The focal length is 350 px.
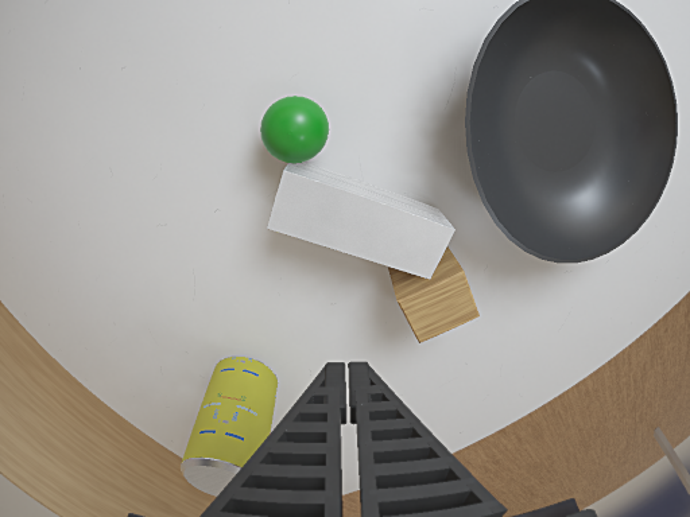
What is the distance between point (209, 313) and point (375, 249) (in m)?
0.165

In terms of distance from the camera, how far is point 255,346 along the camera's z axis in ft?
1.008

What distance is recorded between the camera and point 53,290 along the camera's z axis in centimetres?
27.8

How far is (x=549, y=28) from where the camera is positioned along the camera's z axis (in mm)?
173

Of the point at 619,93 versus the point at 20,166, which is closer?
the point at 619,93

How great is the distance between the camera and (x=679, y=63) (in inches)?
7.19

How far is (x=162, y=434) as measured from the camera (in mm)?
381

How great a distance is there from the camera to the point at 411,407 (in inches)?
13.83

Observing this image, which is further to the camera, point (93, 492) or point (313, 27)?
point (93, 492)

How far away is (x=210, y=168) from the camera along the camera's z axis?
23.4 centimetres

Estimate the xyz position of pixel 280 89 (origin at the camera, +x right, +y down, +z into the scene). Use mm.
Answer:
(-43, -113, 211)

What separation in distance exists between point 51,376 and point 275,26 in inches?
21.59

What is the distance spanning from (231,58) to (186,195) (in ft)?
0.349

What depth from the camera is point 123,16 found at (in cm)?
17.6

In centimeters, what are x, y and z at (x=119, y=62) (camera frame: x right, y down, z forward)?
(-16.8, -14.6, 19.2)

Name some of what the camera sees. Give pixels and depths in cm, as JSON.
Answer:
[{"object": "ball", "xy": [294, 129], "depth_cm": 18.4}, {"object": "block", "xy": [359, 220], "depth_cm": 21.0}, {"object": "bowl", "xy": [570, 127], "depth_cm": 21.7}, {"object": "can", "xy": [229, 423], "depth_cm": 23.8}]

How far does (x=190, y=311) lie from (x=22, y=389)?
0.348m
